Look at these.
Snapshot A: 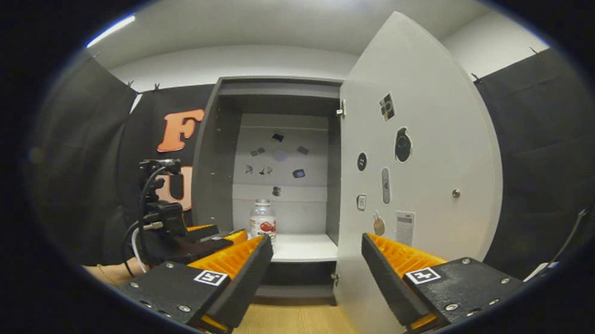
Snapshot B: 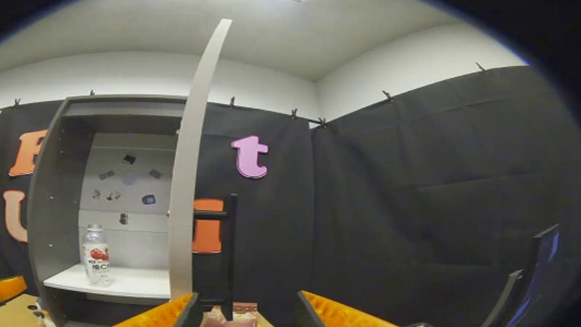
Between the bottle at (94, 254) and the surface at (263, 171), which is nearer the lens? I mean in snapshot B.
It looks like the bottle at (94, 254) is nearer.
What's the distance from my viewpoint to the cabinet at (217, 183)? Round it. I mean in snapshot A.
I'd say 54 centimetres.
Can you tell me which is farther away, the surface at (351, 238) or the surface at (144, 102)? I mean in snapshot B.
The surface at (351, 238) is farther.
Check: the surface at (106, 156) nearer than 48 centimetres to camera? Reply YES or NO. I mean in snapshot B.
NO.
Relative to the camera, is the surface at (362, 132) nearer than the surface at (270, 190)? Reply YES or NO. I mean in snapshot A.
YES.
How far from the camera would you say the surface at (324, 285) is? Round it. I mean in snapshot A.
Its depth is about 51 centimetres.
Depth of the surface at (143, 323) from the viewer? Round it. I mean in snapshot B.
Close to 6 centimetres.
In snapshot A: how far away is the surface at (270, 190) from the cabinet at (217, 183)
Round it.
Best guess: 25 centimetres.
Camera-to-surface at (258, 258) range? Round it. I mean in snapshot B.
Its depth is about 93 centimetres.
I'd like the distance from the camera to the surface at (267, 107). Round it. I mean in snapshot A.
That's 68 centimetres.
